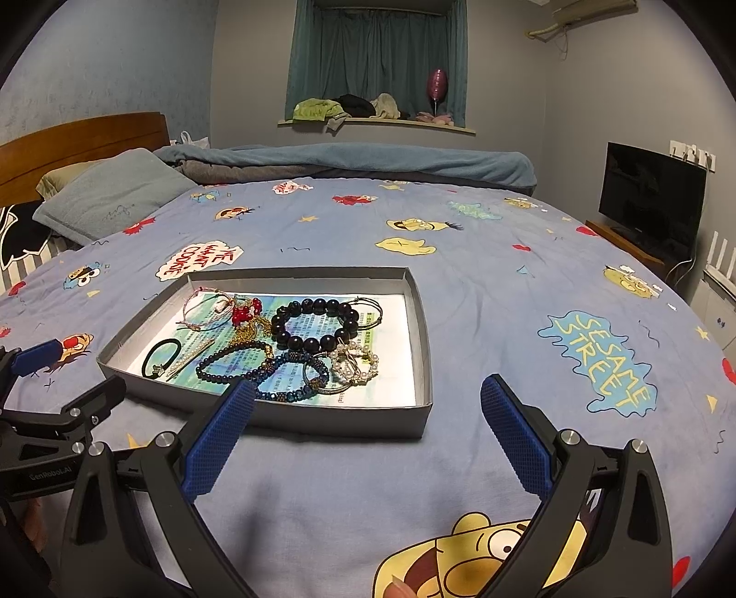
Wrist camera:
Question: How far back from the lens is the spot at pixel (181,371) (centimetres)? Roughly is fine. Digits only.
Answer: 22

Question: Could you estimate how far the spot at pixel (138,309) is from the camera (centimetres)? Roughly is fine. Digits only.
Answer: 30

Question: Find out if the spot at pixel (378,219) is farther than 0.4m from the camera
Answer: yes

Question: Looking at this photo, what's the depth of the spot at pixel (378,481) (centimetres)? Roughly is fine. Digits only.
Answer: 14

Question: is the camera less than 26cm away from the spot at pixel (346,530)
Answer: yes

